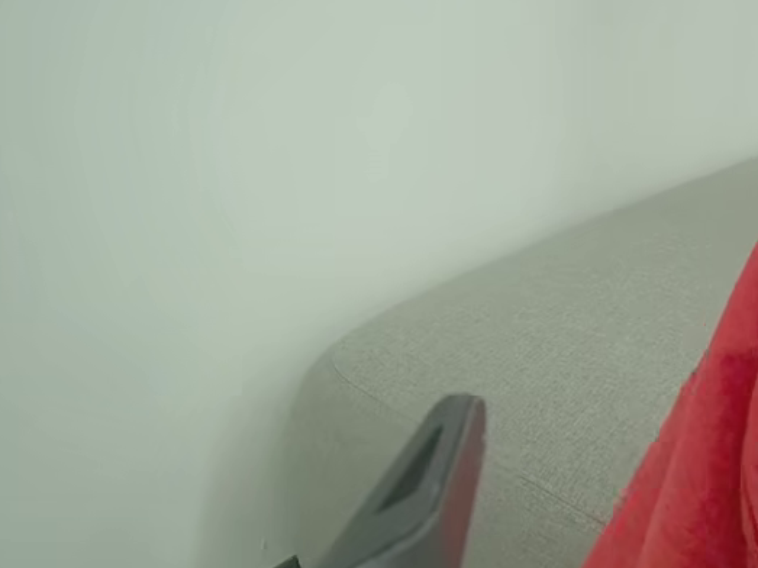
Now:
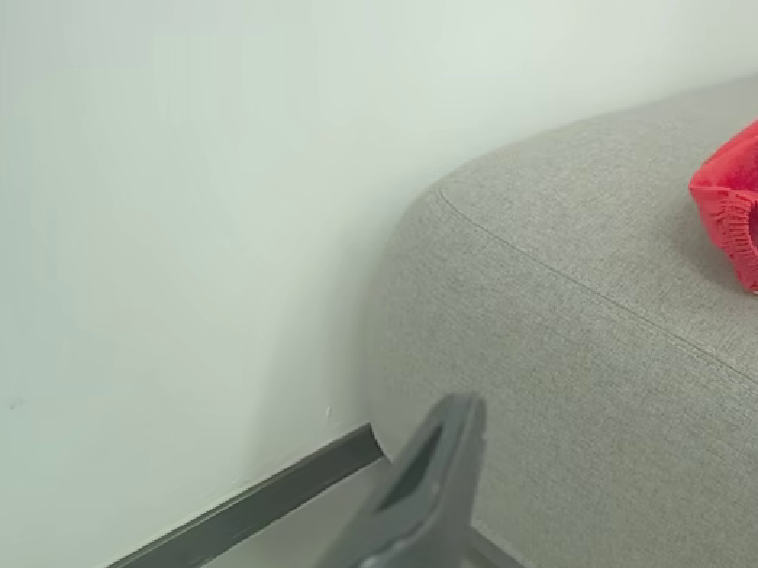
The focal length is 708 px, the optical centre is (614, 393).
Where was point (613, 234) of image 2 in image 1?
[463, 385]
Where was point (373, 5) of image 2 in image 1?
[261, 221]
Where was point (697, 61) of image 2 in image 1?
[579, 199]
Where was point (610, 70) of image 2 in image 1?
[493, 223]
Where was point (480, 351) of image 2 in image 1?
[364, 491]
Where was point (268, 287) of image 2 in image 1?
[198, 448]
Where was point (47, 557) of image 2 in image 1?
out of view
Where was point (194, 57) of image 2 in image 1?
[114, 289]
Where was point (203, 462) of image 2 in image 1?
out of view
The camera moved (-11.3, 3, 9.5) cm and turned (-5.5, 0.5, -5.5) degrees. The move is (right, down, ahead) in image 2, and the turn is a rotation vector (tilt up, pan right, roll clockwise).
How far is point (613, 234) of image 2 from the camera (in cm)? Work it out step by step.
In image 1: (463, 385)
Lens distortion: small
Corrected for the turn = (463, 385) rotated by (5.5, -0.5, 5.5) degrees = (460, 302)
Disparity in x = 460 − 613 = -153 px
Pixels from centre = 460 − 614 = -154 px
Depth = (focal length × move right − pixels from centre × move ahead) ÷ disparity = (708 × (-11.3) − (-154) × 9.5) ÷ (-153) = (-8000.4 − (-1463)) ÷ (-153) = -6537.4 ÷ (-153) = 42.7 cm
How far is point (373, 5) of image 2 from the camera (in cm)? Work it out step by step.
In image 1: (261, 221)
Lens distortion: too large to triangulate
Depth ≈ 43.4 cm
